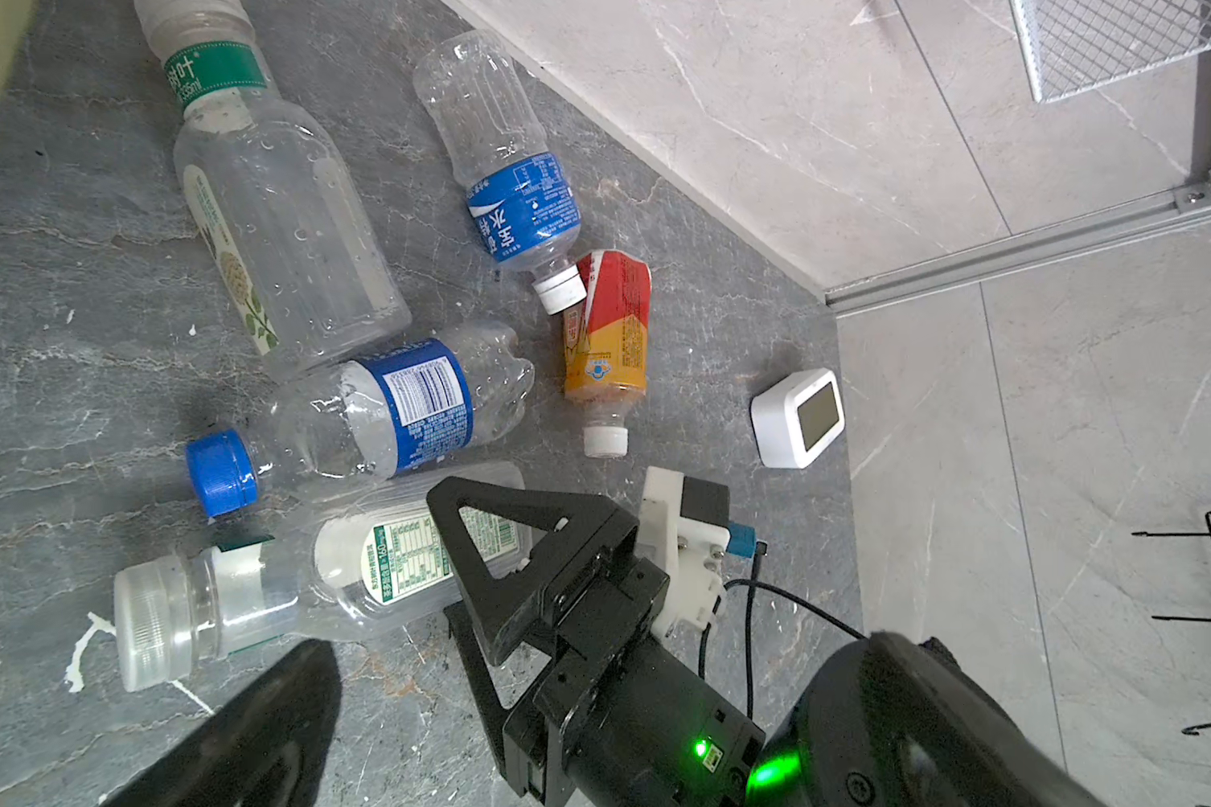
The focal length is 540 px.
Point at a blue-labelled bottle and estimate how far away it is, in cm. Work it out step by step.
Position in the image: (364, 419)
Opposite edges: (343, 363), (380, 480)
Apparent span = sqrt((380 - 343)**2 + (480 - 363)**2) = 123 px
Actual span ~ 5.2 cm
Distance from the camera = focal length * actual span / apparent span = 540 * 5.2 / 123 = 22.8 cm
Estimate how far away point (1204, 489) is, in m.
0.554
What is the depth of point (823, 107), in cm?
50.2
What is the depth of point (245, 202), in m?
0.221
